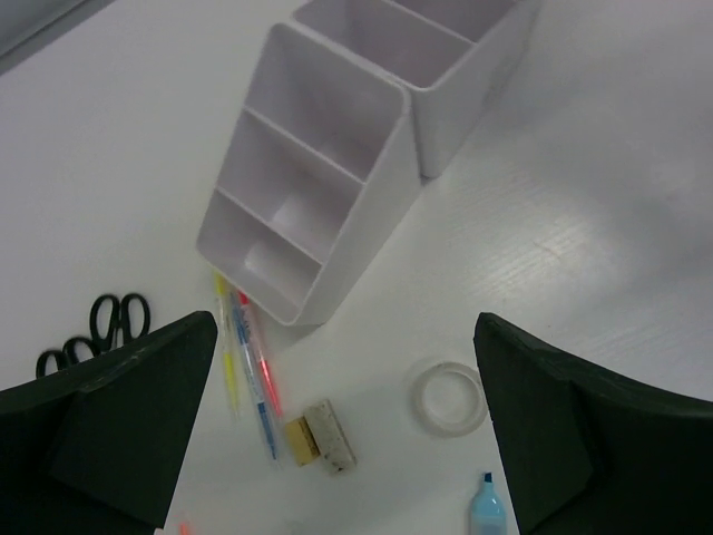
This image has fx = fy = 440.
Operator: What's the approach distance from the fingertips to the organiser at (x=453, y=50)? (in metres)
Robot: approx. 0.169 meters
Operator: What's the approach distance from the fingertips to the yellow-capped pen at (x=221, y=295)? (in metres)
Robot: approx. 0.133 meters
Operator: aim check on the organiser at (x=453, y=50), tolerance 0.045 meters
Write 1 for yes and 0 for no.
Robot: 0
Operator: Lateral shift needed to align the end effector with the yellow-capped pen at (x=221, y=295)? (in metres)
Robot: 0.109 meters to the left
